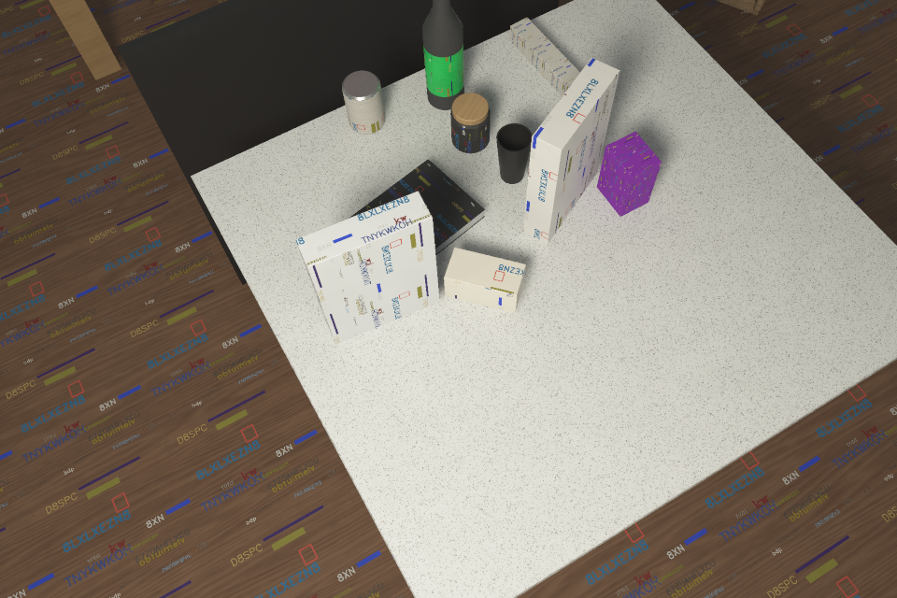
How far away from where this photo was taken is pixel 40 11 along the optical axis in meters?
3.047

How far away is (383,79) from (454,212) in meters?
0.703

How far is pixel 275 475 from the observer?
7.300 feet

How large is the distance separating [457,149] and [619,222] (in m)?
0.349

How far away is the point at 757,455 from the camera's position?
221.1 centimetres

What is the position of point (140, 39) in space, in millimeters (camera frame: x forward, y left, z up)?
(1650, 613, 517)

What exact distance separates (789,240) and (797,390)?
0.295 m

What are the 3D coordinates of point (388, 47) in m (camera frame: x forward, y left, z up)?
(2.013, 0.146, 0.612)

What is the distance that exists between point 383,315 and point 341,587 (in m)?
0.968

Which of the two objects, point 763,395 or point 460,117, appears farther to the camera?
point 460,117

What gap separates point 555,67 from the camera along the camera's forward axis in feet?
5.489

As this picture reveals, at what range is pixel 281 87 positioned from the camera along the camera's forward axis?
6.347 feet

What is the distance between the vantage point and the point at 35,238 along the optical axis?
2593mm

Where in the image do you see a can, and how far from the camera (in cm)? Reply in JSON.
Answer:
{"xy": [363, 102], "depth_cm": 157.3}

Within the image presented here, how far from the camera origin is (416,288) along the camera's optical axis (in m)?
1.406

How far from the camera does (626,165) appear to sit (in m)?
1.453

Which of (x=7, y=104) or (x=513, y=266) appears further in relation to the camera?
(x=7, y=104)

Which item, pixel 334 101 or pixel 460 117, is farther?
pixel 334 101
